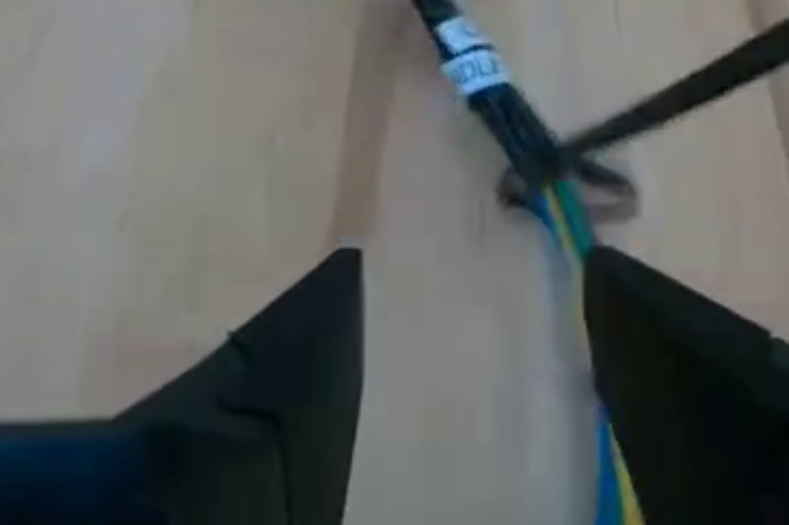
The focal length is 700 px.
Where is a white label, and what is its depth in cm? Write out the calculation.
Pixel: (476, 72)
Edge pixels: (450, 81), (501, 63)
Size in the image = √((501 - 450)² + (81 - 63)²) = 54 px
True size ≈ 1.3 cm
Depth = focal length × true size / size in the image = 700 × 1.3 / 54 = 16.9 cm
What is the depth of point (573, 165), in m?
0.17
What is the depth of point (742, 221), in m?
0.17
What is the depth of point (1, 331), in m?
0.13
